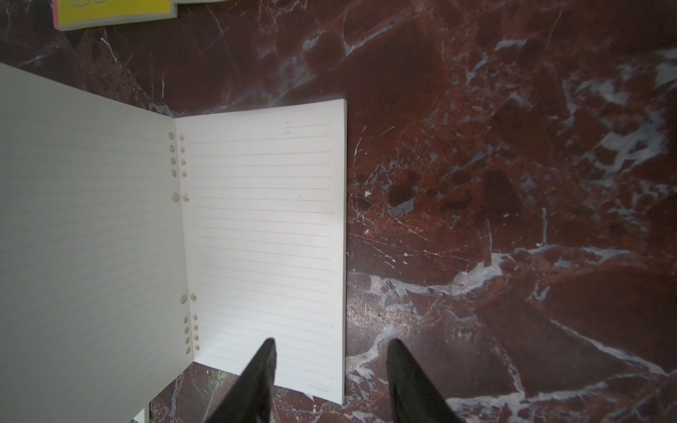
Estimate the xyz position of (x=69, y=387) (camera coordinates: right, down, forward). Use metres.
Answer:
(-0.151, 0.095, 0.137)

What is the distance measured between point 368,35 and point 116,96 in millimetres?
235

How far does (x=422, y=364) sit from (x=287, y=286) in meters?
0.112

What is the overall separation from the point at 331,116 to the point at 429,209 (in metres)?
0.088

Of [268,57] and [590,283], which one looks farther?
[268,57]

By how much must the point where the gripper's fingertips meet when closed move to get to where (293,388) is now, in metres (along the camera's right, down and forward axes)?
(-0.033, 0.089, 0.107)

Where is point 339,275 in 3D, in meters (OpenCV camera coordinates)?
(0.006, 0.043, 0.176)

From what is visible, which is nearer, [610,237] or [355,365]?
[610,237]

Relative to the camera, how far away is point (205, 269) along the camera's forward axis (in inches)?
8.44

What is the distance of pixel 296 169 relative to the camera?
17.9cm

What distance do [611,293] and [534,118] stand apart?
101 mm

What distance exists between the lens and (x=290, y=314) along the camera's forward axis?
193 mm

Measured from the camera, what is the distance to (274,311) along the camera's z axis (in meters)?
0.197

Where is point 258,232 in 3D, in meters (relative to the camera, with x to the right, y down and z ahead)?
(-0.059, 0.015, 0.194)

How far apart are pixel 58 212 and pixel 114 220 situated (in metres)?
0.031

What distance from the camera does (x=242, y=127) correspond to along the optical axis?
188 mm

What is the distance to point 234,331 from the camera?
0.700 ft

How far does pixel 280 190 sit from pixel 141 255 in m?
0.112

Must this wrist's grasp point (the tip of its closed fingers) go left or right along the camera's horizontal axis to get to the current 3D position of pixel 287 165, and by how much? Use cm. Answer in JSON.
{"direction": "left", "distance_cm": 3.4}

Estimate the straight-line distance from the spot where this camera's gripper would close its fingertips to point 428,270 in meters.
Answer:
0.092

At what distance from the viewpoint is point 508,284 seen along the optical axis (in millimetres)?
147

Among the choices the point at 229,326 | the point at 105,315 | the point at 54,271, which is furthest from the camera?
the point at 229,326

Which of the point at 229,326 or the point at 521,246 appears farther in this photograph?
the point at 229,326

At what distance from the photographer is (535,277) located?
14.2 centimetres

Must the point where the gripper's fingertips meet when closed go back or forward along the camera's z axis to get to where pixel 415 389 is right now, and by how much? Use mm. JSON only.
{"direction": "back", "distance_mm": 27}

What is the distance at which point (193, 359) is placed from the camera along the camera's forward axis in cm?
23.1

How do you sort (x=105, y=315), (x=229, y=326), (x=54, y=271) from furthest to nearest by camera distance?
(x=229, y=326)
(x=105, y=315)
(x=54, y=271)
